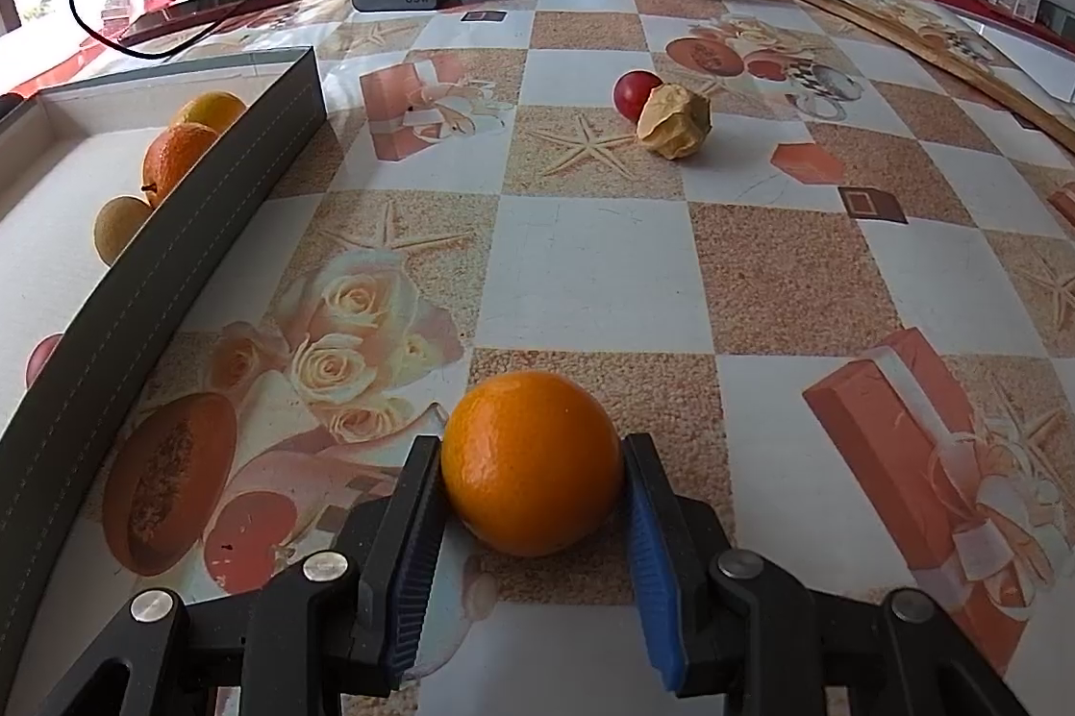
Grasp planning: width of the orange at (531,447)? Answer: 3.2 cm
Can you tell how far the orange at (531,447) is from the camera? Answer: 9.8 cm
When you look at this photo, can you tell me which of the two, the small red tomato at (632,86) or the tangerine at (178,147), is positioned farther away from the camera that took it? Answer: the small red tomato
